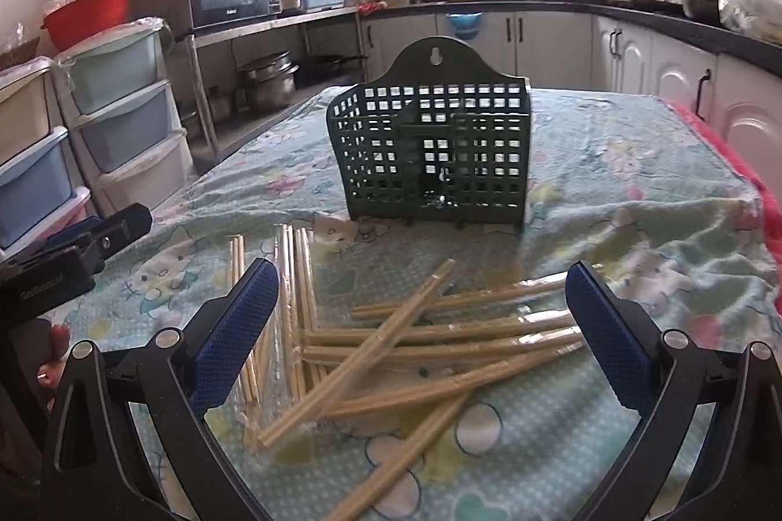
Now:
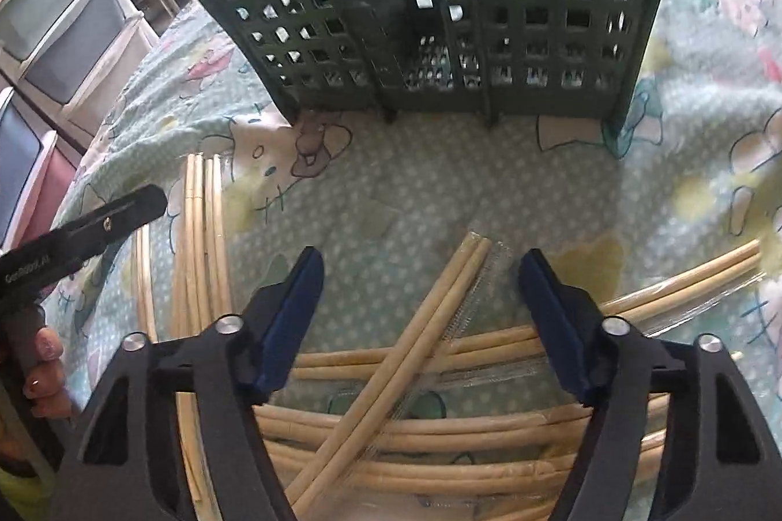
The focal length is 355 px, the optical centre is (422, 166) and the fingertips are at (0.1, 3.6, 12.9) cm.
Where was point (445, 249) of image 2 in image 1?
[436, 268]
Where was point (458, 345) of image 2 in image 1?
[438, 299]
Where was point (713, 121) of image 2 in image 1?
[575, 218]
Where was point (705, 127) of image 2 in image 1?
[570, 222]
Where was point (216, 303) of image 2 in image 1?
[303, 290]
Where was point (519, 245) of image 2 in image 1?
[471, 267]
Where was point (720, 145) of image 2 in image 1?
[579, 229]
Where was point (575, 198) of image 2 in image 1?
[498, 252]
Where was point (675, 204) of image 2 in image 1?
[551, 255]
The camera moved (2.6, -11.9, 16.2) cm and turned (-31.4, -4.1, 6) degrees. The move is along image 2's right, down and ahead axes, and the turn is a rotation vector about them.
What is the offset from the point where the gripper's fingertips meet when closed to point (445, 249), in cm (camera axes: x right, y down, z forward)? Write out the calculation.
Same point in image 1: (436, 268)
Lens distortion: small
Corrected for the turn = (436, 268) rotated by (31.4, 4.1, -6) degrees = (462, 65)
Parallax in y = 65 - 249 = -184 px
Pixels from centre = 65 - 166 = -101 px
Depth = (focal length * move down - pixels from centre * move ahead) / parallax = (355 * (-11.9) - (-101) * 16.2) / (-184) = (-4224.5 - (-1636.2)) / (-184) = -2588.3 / (-184) = 14.1 cm
Right of the camera = (x - centre x) * depth / focal length = (445 - 422) * 14.1 / 355 = 0.9 cm
Down from the camera = (y - centre y) * depth / focal length = (249 - 166) * 14.1 / 355 = 3.3 cm
From the fingertips = (right, down, depth) - fingertips = (0.9, 3.3, 14.1) - (0.1, 3.6, 12.9) = (0.8, -0.3, 1.2) cm
Would closing now pinch that exact spot? maybe
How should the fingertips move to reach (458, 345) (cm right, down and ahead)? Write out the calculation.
Same point in image 1: (438, 299)
Lens distortion: significant, but it mostly cancels in the depth
Corrected for the turn = (438, 299) rotated by (31.4, 4.1, -6) degrees = (466, 95)
Parallax in y = 95 - 345 = -250 px
Pixels from centre = 95 - 166 = -71 px
Depth = (focal length * move down - pixels from centre * move ahead) / parallax = (355 * (-11.9) - (-71) * 16.2) / (-250) = (-4224.5 - (-1150.2)) / (-250) = -3074.3 / (-250) = 12.3 cm
Right of the camera ≈ 1.4 cm
Down from the camera ≈ 6.9 cm
From the fingertips = (right, down, depth) - fingertips = (1.4, 6.9, 12.3) - (0.1, 3.6, 12.9) = (1.3, 3.3, -0.6) cm
Would closing now pinch that exact spot? no
